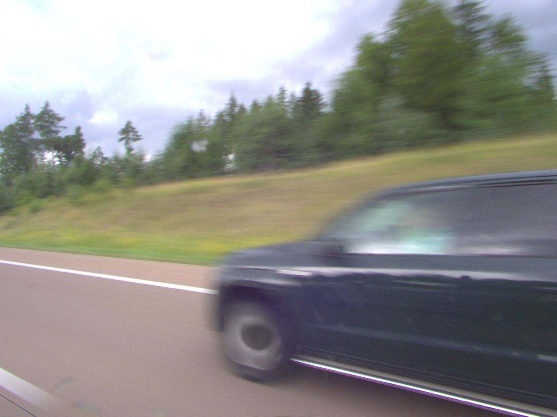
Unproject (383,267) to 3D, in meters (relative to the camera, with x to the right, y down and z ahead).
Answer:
(0.80, 0.43, 2.57)

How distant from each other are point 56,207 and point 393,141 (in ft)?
101

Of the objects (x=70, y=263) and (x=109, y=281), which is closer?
(x=109, y=281)

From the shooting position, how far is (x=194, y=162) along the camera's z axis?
3670cm

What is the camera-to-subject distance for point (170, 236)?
16762 millimetres

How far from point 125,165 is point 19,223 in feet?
48.8

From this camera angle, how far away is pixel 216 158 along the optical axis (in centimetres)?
3614

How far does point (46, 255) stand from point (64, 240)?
710 centimetres

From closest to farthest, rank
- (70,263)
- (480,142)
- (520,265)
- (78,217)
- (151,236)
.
(520,265) < (70,263) < (151,236) < (480,142) < (78,217)

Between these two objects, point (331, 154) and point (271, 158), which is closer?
point (331, 154)

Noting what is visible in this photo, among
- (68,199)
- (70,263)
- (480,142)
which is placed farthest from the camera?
(68,199)

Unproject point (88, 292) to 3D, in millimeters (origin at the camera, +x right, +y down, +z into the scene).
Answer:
(-3848, 1653, 6960)

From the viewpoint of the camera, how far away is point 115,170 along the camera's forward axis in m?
42.2

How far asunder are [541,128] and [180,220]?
24.5 m

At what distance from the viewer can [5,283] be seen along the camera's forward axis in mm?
8050

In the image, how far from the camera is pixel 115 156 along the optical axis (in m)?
44.4

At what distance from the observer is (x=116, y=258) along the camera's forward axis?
13.1m

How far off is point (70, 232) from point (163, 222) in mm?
8225

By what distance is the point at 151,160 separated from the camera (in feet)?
134

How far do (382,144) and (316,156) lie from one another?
213 inches

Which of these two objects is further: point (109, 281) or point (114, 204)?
point (114, 204)

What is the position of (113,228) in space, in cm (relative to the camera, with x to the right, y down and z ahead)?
(-1082, 126, 2255)

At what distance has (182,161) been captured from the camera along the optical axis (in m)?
36.5
